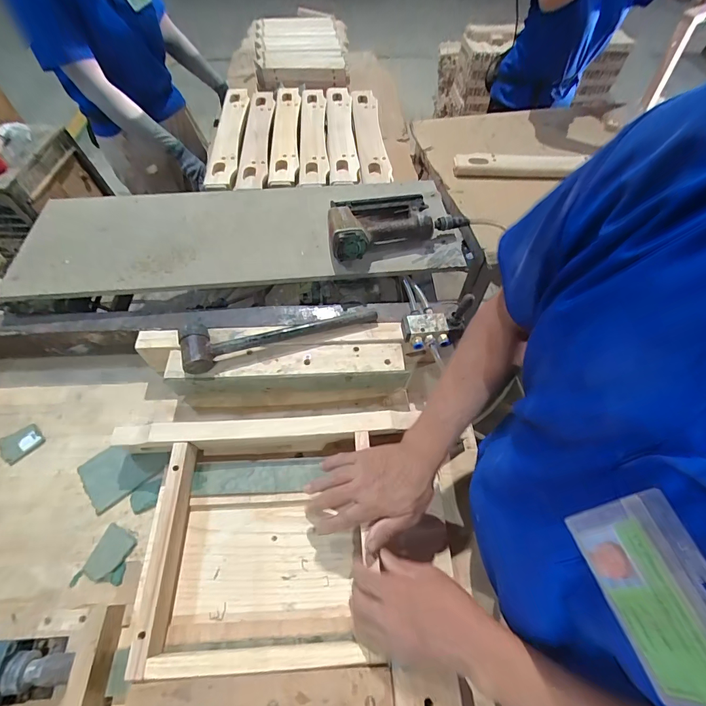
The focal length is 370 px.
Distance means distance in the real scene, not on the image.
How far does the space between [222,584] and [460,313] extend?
53.4 centimetres

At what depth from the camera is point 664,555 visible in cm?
19.7

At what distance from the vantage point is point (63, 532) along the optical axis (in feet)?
1.798

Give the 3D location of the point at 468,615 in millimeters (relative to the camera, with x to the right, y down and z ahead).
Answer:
(119, 270, 382)

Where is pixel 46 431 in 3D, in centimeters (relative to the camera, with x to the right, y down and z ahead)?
(-51.8, 13.4, 62.9)

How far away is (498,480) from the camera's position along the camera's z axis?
41.0cm

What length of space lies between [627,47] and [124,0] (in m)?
2.388

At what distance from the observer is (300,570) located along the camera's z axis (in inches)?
20.27

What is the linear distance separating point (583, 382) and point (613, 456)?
50 millimetres

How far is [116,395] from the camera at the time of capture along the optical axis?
67.0 centimetres

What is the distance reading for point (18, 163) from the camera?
4.658 ft

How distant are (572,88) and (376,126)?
2.725 feet

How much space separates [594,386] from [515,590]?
246 millimetres

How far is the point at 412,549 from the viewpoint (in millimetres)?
528

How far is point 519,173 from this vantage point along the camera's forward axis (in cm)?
105.8

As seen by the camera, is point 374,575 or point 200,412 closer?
point 374,575

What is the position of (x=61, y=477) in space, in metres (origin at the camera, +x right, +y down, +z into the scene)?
(-0.465, 0.198, 0.593)

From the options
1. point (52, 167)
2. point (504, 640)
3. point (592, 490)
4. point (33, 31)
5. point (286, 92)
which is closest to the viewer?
point (592, 490)

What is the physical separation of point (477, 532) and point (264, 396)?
409mm

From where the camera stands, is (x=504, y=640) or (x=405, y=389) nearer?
(x=504, y=640)

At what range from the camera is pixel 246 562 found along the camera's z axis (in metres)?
0.520

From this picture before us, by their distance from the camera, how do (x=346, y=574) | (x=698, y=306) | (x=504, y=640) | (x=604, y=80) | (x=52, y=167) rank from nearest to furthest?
(x=698, y=306) < (x=504, y=640) < (x=346, y=574) < (x=52, y=167) < (x=604, y=80)

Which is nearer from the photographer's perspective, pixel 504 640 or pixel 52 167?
pixel 504 640
